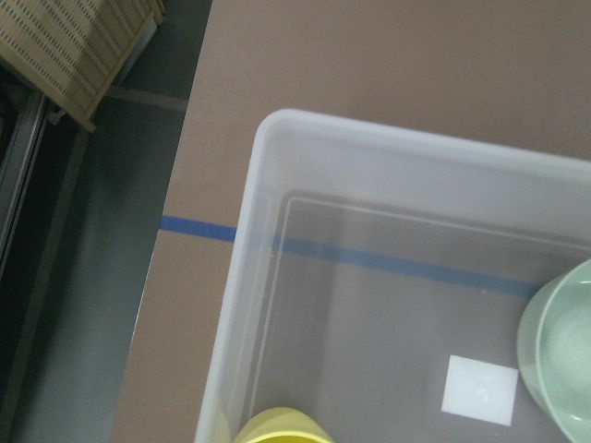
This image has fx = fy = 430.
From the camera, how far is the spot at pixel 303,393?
27.2 cm.

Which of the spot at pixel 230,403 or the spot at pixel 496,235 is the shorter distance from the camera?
The spot at pixel 230,403.

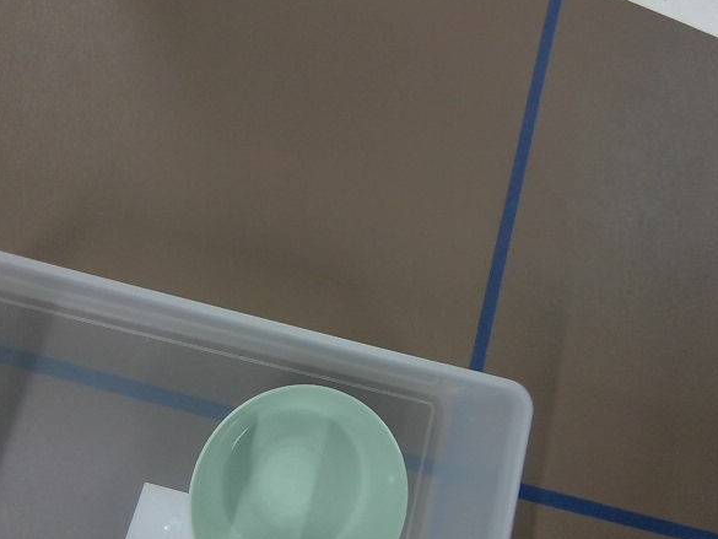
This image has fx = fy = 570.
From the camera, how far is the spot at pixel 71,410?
33.3 cm.

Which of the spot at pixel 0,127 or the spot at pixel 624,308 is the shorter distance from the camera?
The spot at pixel 0,127.

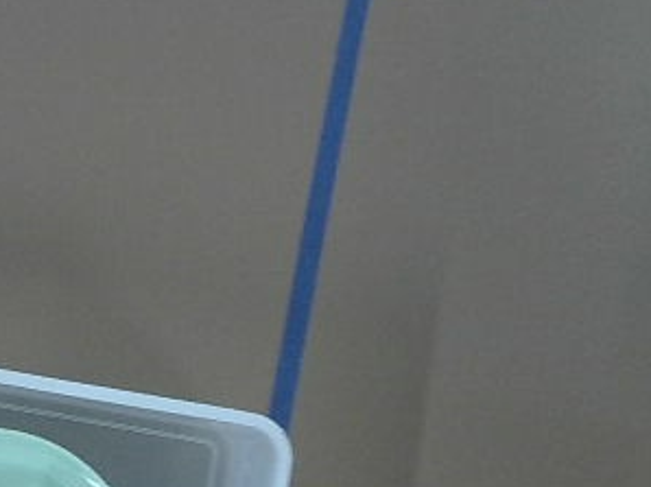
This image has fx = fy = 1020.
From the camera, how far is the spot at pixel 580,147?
46.6 cm.

